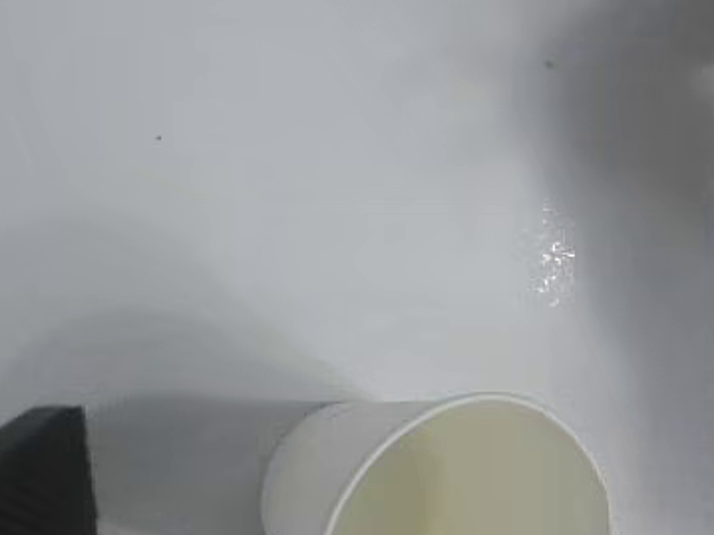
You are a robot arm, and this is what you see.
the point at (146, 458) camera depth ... 26 centimetres
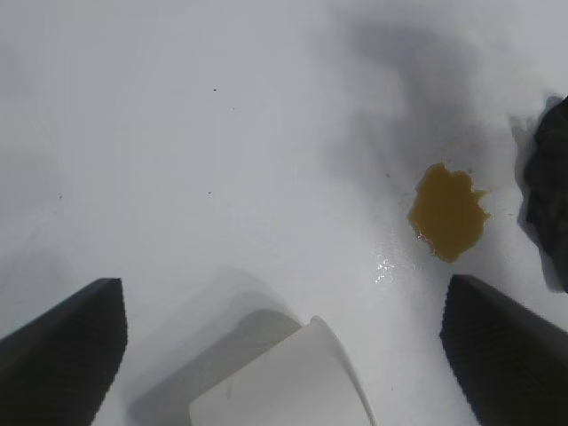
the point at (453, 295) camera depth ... 12 centimetres
